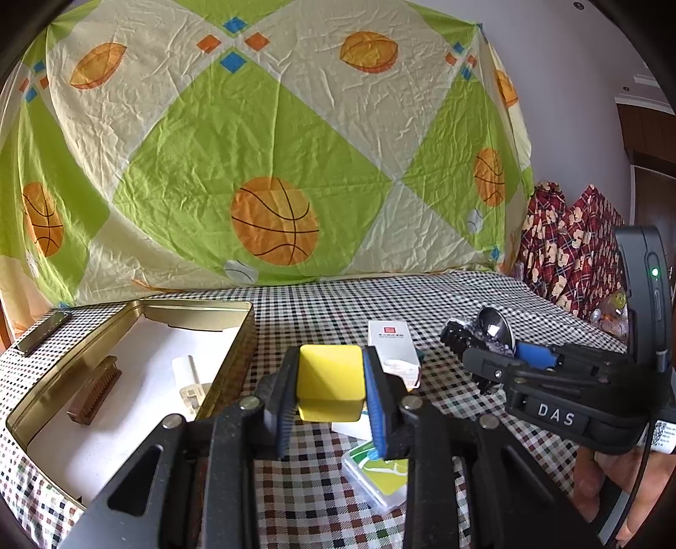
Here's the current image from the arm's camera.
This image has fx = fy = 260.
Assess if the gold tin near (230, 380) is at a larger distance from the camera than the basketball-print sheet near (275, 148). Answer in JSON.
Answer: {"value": false}
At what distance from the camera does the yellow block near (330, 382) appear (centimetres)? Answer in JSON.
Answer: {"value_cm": 10.4}
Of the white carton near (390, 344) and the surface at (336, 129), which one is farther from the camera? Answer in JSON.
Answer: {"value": "surface at (336, 129)"}
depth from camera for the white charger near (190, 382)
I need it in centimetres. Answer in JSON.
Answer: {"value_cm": 17.8}
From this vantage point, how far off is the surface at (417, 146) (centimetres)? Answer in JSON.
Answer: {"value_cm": 46.0}
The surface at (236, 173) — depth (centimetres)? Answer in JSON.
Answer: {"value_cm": 37.7}
